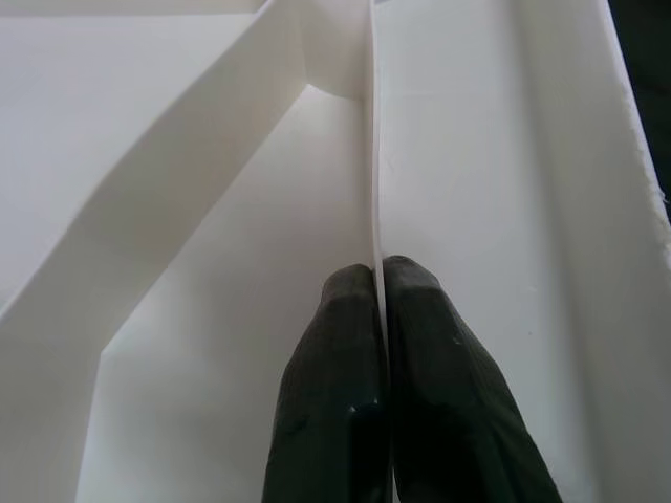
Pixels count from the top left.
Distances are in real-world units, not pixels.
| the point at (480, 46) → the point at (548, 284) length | 3.3 inches |
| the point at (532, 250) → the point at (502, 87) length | 2.2 inches |
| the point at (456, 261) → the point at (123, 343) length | 3.7 inches |
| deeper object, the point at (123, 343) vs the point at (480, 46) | the point at (480, 46) |
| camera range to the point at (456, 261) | 4.5 inches |
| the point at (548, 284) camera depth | 4.3 inches |
